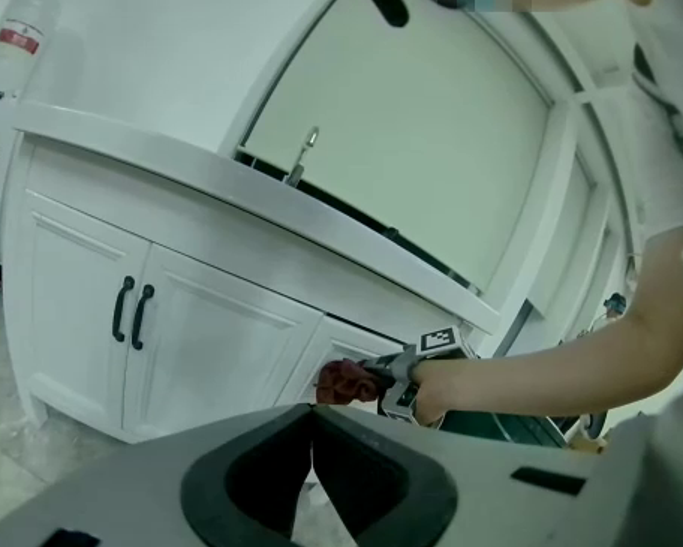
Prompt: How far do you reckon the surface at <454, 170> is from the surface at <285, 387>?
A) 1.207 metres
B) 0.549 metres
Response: A

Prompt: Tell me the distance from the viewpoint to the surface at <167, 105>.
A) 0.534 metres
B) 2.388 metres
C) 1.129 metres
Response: A

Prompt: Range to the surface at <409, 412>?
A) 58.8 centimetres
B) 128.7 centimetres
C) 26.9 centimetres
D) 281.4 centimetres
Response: C

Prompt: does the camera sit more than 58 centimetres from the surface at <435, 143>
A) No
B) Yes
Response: B

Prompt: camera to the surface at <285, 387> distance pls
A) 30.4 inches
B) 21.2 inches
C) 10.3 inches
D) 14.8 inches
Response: D

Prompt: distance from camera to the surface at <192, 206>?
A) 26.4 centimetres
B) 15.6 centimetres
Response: A

